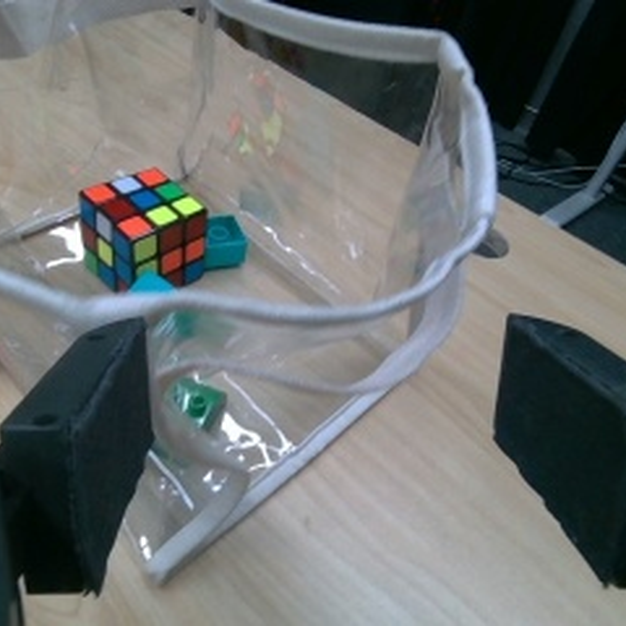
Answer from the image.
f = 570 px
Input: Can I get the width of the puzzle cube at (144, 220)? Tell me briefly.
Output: I'd estimate 73 mm.
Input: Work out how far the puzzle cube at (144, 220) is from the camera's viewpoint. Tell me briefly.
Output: The camera is 326 mm from the puzzle cube at (144, 220).
